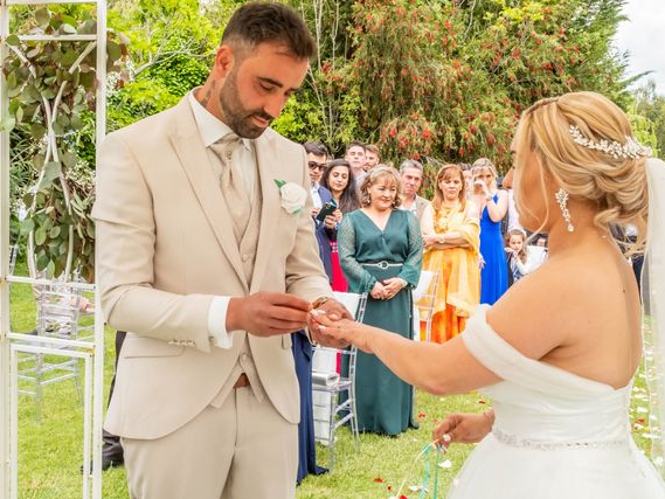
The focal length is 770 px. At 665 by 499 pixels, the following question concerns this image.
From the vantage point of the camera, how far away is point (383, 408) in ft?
21.5

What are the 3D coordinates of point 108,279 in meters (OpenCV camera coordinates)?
(-0.63, 0.09, 2.17)

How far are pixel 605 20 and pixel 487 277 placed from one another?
18.0 m

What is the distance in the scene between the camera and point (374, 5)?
54.2 feet

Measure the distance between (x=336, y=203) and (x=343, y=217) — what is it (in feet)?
1.81

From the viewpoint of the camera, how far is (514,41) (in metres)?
19.6

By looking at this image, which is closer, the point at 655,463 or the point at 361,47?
the point at 655,463

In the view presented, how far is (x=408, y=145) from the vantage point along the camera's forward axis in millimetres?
17015

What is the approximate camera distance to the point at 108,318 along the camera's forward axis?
2.22 metres

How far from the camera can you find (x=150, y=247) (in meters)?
2.16

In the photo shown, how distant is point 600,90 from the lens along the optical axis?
22096 mm

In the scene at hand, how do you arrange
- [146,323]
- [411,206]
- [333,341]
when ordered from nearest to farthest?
[146,323] → [333,341] → [411,206]

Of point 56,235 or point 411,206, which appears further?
point 411,206

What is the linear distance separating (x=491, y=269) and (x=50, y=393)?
5.05 metres

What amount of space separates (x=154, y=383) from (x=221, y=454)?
0.29 m

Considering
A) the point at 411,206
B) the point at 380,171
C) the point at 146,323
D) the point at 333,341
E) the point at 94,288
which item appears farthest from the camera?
the point at 411,206

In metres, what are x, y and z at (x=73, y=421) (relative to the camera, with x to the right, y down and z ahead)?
(-2.25, 1.49, 6.68)

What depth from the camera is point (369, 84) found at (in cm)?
1739

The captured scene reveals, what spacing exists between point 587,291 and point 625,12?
25559mm

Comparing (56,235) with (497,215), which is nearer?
(56,235)

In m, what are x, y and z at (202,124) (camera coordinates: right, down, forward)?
(-0.39, -0.37, 2.32)

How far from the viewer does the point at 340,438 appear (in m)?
6.36

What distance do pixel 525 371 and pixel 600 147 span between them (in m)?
0.65
